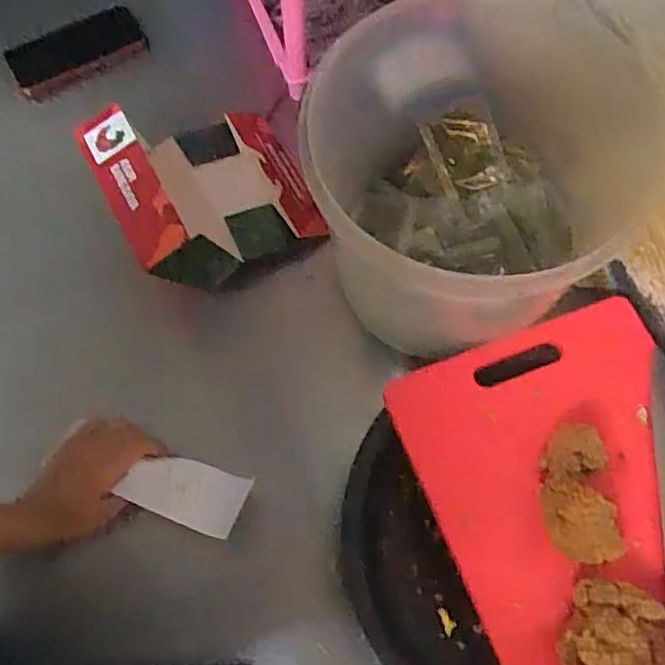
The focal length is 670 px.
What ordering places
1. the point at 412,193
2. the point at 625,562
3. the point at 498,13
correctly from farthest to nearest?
the point at 412,193, the point at 498,13, the point at 625,562

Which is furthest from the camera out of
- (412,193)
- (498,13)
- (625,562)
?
(412,193)

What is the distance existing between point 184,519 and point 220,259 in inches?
9.97

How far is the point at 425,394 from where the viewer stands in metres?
0.581

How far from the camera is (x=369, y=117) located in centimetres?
69.0

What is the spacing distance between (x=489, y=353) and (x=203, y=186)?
331 mm

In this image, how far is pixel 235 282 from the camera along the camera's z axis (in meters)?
0.689

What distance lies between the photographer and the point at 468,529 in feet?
1.845

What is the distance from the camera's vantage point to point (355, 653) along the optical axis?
58.4cm

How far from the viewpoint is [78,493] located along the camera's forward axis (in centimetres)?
59.3

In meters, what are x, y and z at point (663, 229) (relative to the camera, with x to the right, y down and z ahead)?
(0.276, -0.086, 0.561)

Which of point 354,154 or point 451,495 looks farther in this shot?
point 354,154

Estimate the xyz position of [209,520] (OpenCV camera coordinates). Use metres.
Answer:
(-0.108, 0.164, 0.588)

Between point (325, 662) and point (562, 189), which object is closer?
point (325, 662)

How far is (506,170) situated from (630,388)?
236 mm

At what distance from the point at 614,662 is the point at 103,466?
43.4 centimetres

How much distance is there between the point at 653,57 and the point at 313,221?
1.091 feet

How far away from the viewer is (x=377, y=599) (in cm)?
55.6

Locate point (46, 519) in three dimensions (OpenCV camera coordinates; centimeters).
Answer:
(-24.9, 16.3, 58.5)

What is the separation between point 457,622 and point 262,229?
40.5 centimetres

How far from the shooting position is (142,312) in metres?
0.681

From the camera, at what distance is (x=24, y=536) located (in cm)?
58.1

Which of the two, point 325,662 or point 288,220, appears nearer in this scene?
point 325,662
